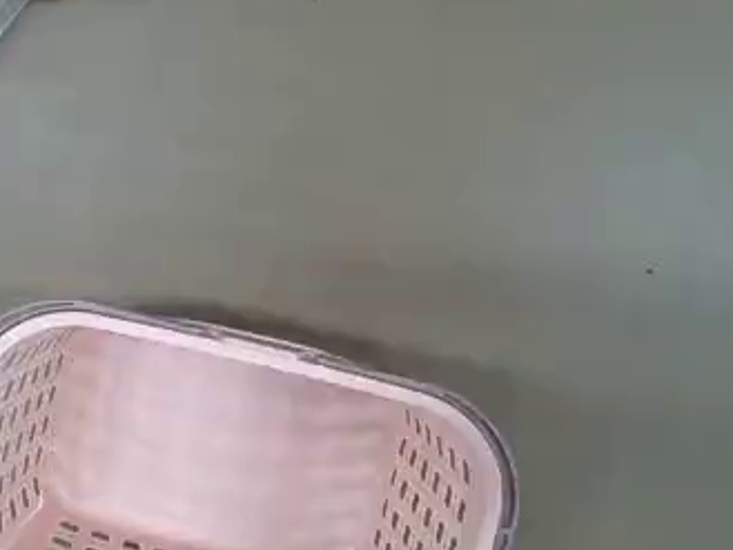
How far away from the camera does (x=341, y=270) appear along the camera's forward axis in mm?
611

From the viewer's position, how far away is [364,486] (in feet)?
2.009

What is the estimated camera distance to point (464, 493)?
48.4cm

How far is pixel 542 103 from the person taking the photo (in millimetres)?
622

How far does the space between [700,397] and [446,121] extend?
0.270 meters

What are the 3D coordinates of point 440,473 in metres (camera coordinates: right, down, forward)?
(0.042, 0.117, 0.521)

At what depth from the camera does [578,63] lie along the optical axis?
62.3cm

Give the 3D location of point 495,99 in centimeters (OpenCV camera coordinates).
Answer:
(8.7, -12.1, 61.7)

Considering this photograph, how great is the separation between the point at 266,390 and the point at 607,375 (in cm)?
24.3

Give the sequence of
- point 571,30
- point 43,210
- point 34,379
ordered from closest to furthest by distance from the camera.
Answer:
point 34,379
point 43,210
point 571,30

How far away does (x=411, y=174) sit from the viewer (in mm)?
612

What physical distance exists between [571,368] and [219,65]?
327mm

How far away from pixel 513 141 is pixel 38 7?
0.339m

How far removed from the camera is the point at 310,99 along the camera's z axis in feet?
1.962

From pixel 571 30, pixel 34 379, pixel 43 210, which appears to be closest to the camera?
pixel 34 379

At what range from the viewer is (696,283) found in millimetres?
648

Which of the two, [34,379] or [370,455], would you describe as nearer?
[34,379]

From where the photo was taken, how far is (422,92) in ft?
1.997

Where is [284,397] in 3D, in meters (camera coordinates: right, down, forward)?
(-0.058, 0.086, 0.602)

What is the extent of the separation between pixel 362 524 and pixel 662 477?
0.729ft

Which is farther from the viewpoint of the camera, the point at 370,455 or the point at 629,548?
the point at 629,548

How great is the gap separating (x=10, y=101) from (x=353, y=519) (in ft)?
1.238

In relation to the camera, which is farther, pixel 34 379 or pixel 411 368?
pixel 411 368
